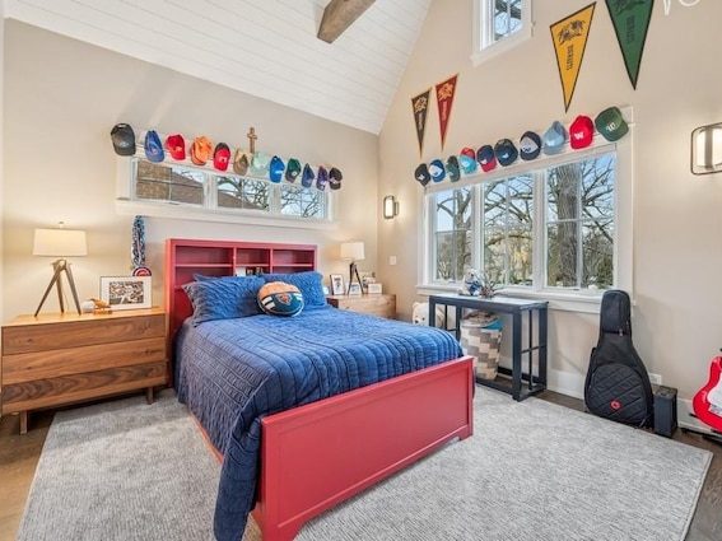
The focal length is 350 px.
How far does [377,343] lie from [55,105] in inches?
129

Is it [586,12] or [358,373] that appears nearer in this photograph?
[358,373]

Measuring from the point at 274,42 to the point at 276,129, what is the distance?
85 centimetres

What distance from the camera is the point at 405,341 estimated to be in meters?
2.07

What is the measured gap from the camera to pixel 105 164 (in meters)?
3.02

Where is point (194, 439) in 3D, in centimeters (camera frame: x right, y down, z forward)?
(-108, 110, 222)

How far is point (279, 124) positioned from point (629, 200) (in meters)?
3.48

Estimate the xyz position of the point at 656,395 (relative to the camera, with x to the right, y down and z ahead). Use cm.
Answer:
(198, 84, 245)

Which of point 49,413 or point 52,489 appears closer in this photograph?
point 52,489

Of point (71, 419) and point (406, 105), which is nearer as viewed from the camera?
point (71, 419)

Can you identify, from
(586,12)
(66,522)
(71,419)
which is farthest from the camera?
(586,12)

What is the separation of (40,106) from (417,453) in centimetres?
384

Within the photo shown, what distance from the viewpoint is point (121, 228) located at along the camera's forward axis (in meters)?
3.09

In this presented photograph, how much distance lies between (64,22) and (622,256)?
193 inches

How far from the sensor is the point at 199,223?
3.50 metres

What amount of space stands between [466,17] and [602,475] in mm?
4268

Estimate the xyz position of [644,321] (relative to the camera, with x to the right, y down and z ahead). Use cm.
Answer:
(213, 38, 274)

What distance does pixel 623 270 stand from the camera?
2.83m

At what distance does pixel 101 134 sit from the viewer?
118 inches

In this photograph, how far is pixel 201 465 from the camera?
194cm

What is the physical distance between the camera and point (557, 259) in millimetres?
3347

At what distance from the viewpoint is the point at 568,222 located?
326cm

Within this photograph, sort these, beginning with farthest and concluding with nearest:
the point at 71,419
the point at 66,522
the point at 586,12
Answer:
the point at 586,12 > the point at 71,419 > the point at 66,522
